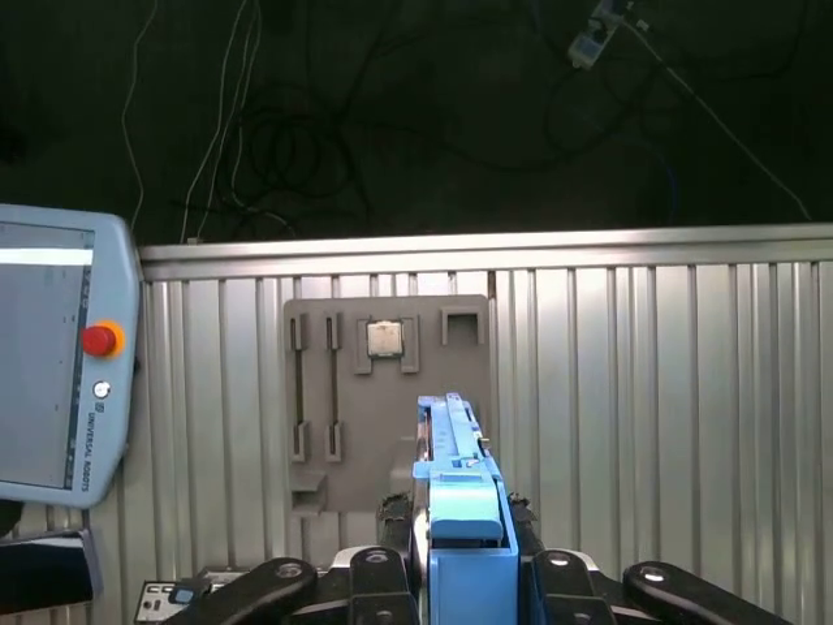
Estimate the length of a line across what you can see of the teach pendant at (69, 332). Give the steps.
Actual size: about 29.5 cm
Opposite edges: (69, 210), (69, 507)
Size in the image = 507 - 210 = 297 px
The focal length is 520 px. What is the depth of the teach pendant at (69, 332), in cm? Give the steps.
Distance from the camera = focal length * actual size / size in the image = 520 * 29.5 / 297 = 51.6 cm
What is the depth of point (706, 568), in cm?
51.2
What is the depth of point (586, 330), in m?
0.515
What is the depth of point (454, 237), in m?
0.520
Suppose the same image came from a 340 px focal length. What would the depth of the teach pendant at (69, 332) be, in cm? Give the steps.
Distance from the camera = focal length * actual size / size in the image = 340 * 29.5 / 297 = 33.8 cm
